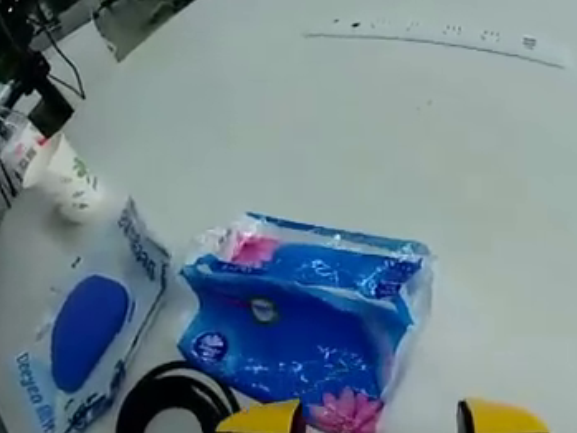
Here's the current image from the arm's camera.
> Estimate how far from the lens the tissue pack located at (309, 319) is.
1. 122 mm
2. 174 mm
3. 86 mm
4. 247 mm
2.
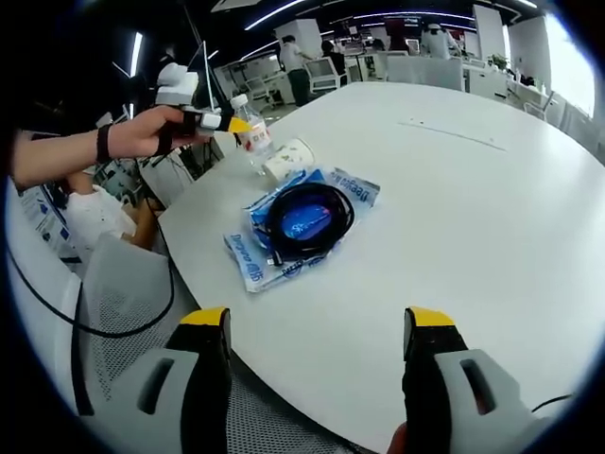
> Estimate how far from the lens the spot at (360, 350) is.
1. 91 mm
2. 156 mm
2.
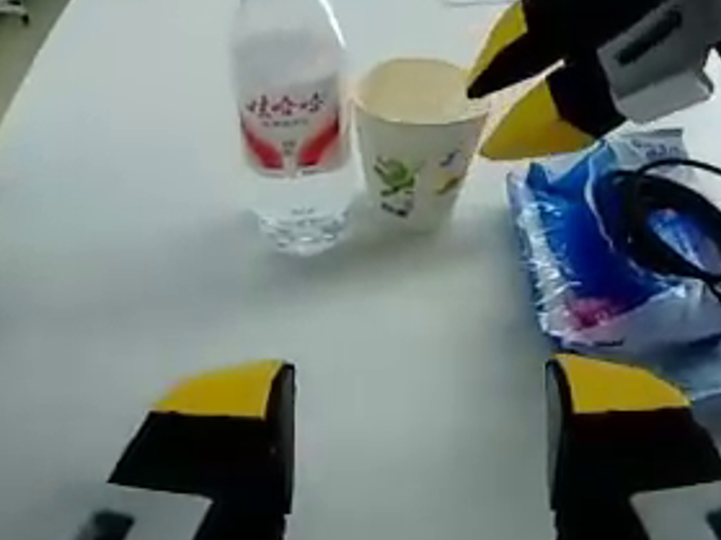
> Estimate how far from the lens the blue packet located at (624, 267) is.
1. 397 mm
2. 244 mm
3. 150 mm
2.
